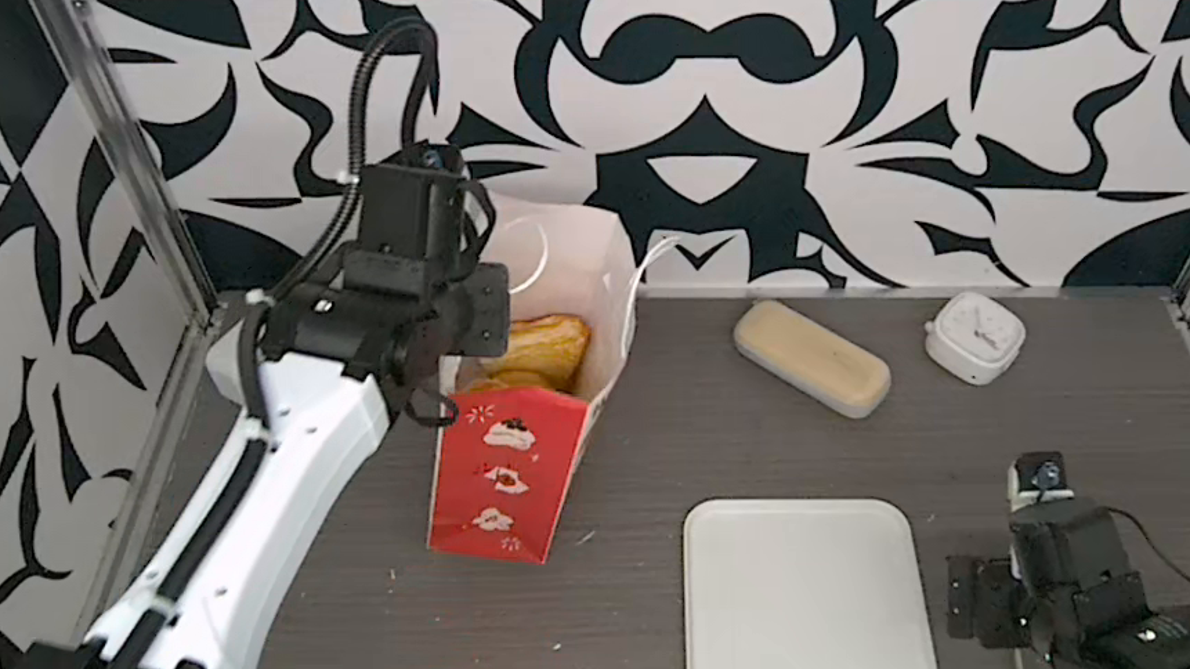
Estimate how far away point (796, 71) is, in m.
1.059
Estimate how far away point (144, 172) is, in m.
1.116
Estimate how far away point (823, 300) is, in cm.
127.0
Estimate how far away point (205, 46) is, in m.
1.041
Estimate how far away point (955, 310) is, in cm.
116.8
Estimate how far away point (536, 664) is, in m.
0.953
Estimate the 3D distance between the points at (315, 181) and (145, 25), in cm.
21.9
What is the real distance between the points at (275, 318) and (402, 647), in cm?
48.1
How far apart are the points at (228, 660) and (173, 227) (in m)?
0.849
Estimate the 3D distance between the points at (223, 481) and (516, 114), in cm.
69.0
